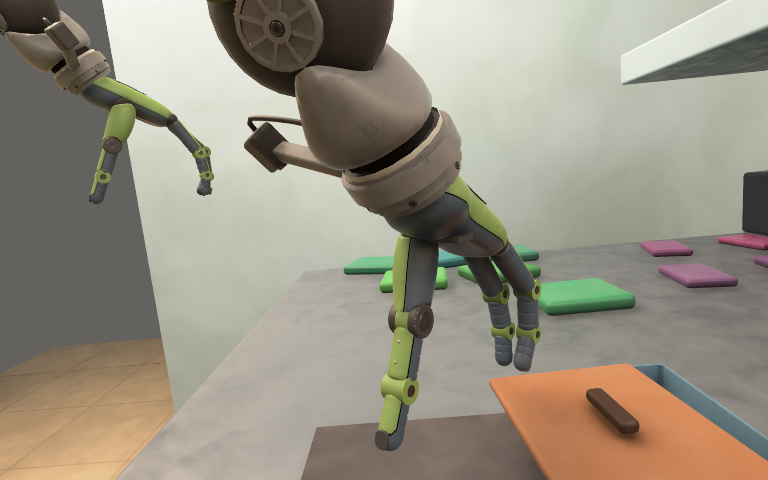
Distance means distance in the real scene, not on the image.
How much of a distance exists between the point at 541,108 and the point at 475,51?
0.345 metres

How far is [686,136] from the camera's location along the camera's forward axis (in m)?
1.749

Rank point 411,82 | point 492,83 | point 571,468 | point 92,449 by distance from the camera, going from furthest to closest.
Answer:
point 92,449, point 492,83, point 571,468, point 411,82

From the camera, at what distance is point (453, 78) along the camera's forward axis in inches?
68.29

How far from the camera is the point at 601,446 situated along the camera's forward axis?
0.951ft

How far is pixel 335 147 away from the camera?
190mm

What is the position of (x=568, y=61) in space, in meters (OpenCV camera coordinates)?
(0.722, -0.699, 1.716)

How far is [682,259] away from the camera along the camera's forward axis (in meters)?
1.018

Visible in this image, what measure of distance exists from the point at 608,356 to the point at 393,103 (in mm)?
521

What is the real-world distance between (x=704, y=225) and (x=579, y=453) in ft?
6.349

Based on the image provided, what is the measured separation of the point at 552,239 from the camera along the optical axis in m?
1.821

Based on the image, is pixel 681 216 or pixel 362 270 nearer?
pixel 362 270

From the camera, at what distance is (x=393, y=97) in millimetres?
185

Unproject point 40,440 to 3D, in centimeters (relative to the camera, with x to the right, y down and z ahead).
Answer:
(-155.7, 90.9, 198.7)

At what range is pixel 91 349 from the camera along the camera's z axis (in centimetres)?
315.6

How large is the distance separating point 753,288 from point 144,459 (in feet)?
3.154

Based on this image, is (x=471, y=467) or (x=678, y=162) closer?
(x=471, y=467)

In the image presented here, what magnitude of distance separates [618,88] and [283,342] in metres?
1.666

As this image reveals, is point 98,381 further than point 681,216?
Yes

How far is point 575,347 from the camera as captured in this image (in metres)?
0.603

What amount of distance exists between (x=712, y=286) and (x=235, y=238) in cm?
161.6

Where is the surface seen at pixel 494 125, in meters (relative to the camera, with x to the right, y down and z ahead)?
(0.443, -0.459, 1.758)

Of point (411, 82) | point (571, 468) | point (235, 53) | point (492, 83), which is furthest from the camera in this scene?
point (492, 83)
